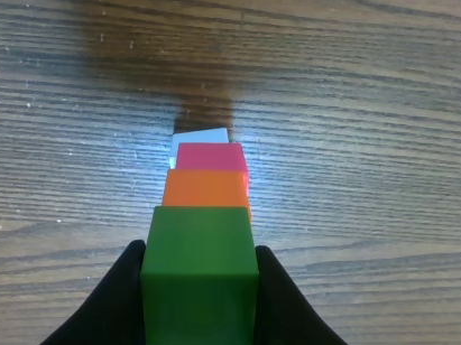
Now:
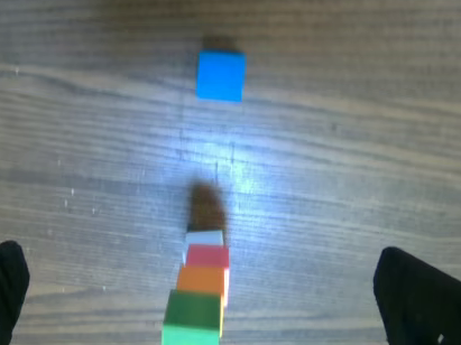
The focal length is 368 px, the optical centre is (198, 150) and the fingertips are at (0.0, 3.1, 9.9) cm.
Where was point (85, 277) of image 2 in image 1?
[30, 207]
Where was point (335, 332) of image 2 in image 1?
[378, 262]
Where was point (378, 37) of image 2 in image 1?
out of view
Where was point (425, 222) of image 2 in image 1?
out of view
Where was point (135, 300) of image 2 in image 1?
[104, 236]
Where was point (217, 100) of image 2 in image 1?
out of view
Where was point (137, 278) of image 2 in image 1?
[105, 205]
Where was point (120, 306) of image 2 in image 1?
[85, 244]
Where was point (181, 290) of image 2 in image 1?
[169, 205]
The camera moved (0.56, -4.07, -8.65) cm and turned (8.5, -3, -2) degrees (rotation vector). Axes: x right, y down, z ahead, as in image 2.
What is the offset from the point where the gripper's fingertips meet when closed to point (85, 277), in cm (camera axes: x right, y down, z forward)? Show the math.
In image 1: (30, 207)
Lens distortion: small
With the camera's turn undone = (30, 207) rotated by (-8.5, 3, 2) degrees = (45, 257)
Shift in x = 45 − 85 = -40 px
Pixels from centre = 45 − 198 = -153 px
Depth = (focal length × move right − pixels from centre × move ahead) ÷ shift = (368 × 0.56 − (-153) × (-8.65)) ÷ (-40) = (206.08 − 1323.45) ÷ (-40) = -1117.37 ÷ (-40) = 27.9 cm
Right of the camera = (x − centre x) × depth ÷ focal length = (85 − 198) × 27.9 ÷ 368 = -8.6 cm
Down from the camera = (y − centre y) × depth ÷ focal length = (277 − 150) × 27.9 ÷ 368 = 9.6 cm
Offset = (right, down, depth) − fingertips = (-8.6, 9.6, 27.9) − (0.0, 3.1, 9.9) = (-8.6, 6.5, 18.0) cm
Would closing now pinch that exact spot? no
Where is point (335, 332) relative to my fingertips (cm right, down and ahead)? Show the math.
In image 1: (378, 262)
Lens distortion: small
With the camera's turn undone = (378, 262) rotated by (-8.5, 3, 2) degrees = (409, 337)
Shift in x = 409 − 335 = 74 px
Pixels from centre = 409 − 198 = 211 px
Depth = (focal length × move right − pixels from centre × move ahead) ÷ shift = (368 × 0.56 − 211 × (-8.65)) ÷ 74 = (206.08 − (-1825.15)) ÷ 74 = 2031.23 ÷ 74 = 27.4 cm
Right of the camera = (x − centre x) × depth ÷ focal length = (335 − 198) × 27.4 ÷ 368 = 10.2 cm
Down from the camera = (y − centre y) × depth ÷ focal length = (332 − 150) × 27.4 ÷ 368 = 13.6 cm
Offset = (right, down, depth) − fingertips = (10.2, 13.6, 27.4) − (0.0, 3.1, 9.9) = (10.2, 10.5, 17.5) cm
Would closing now pinch that exact spot? no
